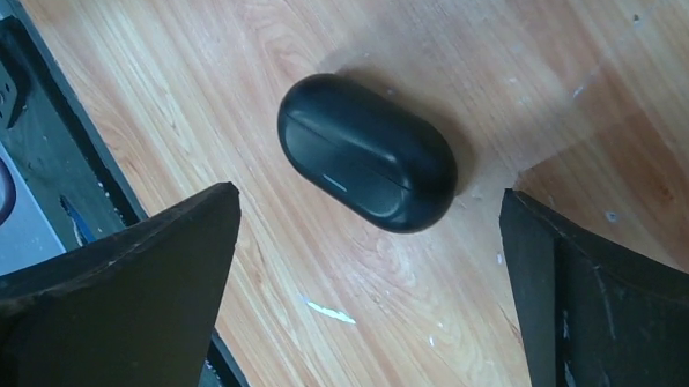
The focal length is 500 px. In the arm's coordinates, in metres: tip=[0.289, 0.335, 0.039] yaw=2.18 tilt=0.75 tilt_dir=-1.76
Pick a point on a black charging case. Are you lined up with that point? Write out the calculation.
Black charging case: pixel (363, 148)
Going straight down, the gripper lands at: (374, 192)
Error right in the image ≈ -0.004 m
Error up in the image ≈ 0.014 m
Image right, in the arm's axes = (cos(yaw), sin(yaw)) = (cos(2.18), sin(2.18)) = (-0.572, 0.820)
Image up, in the arm's axes = (-sin(yaw), cos(yaw)) = (-0.820, -0.572)
Move = error right * image right + error up * image up = -0.004 * (-0.572, 0.820) + 0.014 * (-0.820, -0.572) = (-0.009, -0.011) m
New position = tip + move = (0.289, 0.335) + (-0.009, -0.011) = (0.280, 0.324) m
Length of the move = sqrt((-0.009)^2 + (-0.011)^2) = 0.014 m
Lined up (within 0.02 m)? 0.014 < 0.02, so yes
